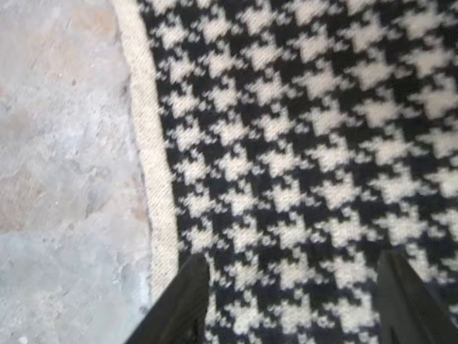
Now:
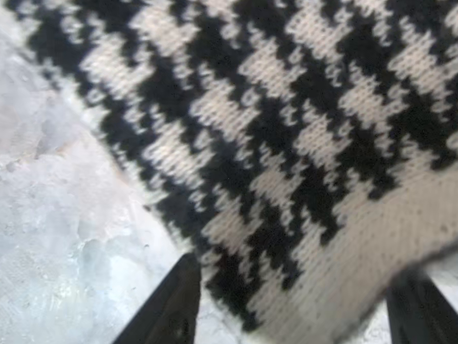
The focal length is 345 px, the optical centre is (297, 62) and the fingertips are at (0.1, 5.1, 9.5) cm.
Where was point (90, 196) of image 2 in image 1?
[122, 234]
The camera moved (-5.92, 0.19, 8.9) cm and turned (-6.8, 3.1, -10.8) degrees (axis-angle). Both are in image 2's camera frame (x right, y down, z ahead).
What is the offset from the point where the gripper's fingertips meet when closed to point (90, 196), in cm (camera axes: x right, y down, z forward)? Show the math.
Same point in image 1: (122, 234)
Lens distortion: small, but non-square pixels can throw off triangulation
Depth by eye ≈ 14.9 cm
Right of the camera ≈ -8.9 cm
Down from the camera ≈ 5.4 cm
Offset = (right, down, depth) - fingertips = (-8.9, 5.4, 14.9) - (0.1, 5.1, 9.5) = (-9.0, 0.3, 5.4) cm
Between the fingers? no
